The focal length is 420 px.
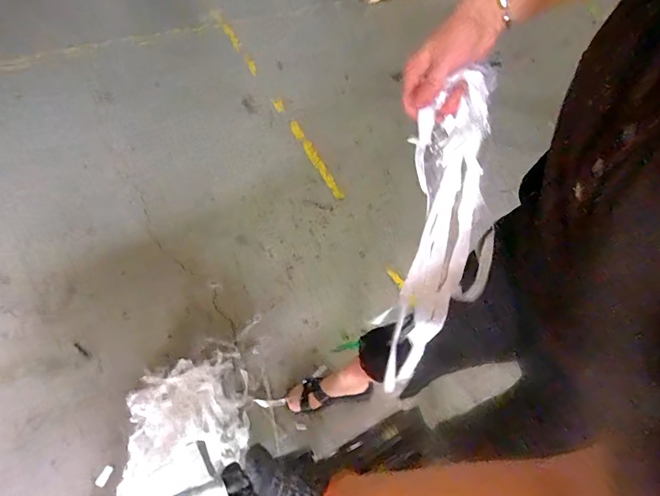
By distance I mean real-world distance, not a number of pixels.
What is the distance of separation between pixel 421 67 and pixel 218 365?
0.97 metres

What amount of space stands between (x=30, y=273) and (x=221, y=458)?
952mm

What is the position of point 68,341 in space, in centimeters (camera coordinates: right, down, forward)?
(-79.9, 28.7, 128.7)

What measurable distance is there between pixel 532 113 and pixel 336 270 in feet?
3.33

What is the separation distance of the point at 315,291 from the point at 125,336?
609 mm

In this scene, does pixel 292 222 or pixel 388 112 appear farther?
pixel 388 112

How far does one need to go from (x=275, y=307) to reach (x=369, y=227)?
0.43m

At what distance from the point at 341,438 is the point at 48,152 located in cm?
156.3

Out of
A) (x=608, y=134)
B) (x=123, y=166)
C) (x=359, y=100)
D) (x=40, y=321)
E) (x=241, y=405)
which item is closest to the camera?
(x=608, y=134)

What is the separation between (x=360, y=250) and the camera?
56.20 inches

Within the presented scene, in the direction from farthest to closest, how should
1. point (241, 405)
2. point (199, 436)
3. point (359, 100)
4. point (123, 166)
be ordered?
point (359, 100) → point (123, 166) → point (241, 405) → point (199, 436)

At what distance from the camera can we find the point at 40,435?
1.10m

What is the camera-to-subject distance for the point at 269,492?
1.277ft

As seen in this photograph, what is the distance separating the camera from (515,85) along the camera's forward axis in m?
0.43

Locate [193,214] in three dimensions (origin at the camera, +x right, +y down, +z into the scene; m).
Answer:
(-0.549, -0.135, 1.681)

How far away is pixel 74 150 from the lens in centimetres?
173.4

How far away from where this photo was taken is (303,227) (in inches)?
59.24

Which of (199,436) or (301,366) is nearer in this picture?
(199,436)

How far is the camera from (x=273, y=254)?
1476mm

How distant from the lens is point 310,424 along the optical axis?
1.10 m

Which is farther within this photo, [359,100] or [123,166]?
[359,100]

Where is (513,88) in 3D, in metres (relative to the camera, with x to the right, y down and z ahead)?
(0.190, -0.165, 0.431)

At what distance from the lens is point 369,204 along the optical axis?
1.58m
